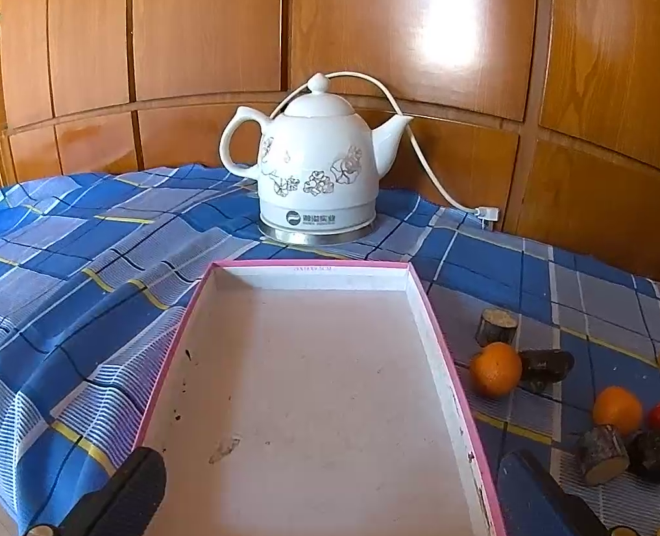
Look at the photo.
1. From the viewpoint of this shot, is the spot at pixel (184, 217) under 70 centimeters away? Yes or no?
yes
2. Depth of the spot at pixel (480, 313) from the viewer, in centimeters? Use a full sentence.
Measured from the camera, the spot at pixel (480, 313) is 35.8 centimeters away.
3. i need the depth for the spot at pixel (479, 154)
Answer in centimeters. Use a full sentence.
Measured from the camera, the spot at pixel (479, 154) is 54.6 centimeters away.
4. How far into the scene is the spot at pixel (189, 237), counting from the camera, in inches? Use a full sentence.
From the lens, the spot at pixel (189, 237) is about 18.5 inches away.
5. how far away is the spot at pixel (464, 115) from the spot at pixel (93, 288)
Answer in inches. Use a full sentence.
In the real scene, the spot at pixel (93, 288) and the spot at pixel (464, 115) are separated by 21.0 inches, point to point.
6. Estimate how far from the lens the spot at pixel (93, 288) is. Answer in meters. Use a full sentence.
The distance between the lens and the spot at pixel (93, 288) is 0.371 meters.
